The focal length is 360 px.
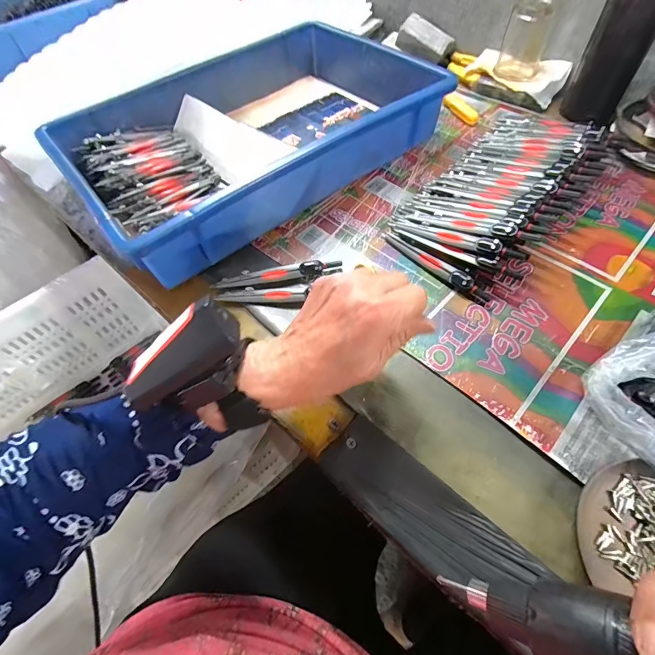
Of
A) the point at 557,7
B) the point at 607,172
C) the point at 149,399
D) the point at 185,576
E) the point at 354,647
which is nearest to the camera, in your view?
the point at 149,399

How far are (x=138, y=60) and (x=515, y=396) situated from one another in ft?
3.054

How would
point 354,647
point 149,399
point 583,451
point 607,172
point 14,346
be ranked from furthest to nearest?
point 14,346 → point 607,172 → point 354,647 → point 583,451 → point 149,399

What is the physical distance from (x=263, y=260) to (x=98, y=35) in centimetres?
66.6

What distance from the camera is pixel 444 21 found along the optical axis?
0.571 meters

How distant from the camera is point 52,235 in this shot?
72.1 cm

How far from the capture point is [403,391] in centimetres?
29.3

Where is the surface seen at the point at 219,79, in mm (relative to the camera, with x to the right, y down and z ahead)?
(-151, -348, 500)

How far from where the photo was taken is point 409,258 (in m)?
0.370

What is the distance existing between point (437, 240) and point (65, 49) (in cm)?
74.6

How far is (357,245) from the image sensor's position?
15.22 inches

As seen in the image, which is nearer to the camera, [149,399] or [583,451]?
[149,399]

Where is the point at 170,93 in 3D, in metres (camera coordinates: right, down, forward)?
(-0.209, -0.311, 0.473)

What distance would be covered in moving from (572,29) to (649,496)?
57.7 cm

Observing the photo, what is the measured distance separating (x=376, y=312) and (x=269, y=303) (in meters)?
0.163

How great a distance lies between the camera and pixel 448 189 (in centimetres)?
39.1

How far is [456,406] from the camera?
284 mm

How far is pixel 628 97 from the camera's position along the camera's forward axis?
461 mm

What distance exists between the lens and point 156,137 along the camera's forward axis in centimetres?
45.6

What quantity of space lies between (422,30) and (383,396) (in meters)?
0.588

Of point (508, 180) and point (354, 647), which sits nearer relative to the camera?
point (354, 647)

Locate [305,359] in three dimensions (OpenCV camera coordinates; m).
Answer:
(-0.013, 0.020, 0.218)

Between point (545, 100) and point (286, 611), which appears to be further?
point (545, 100)
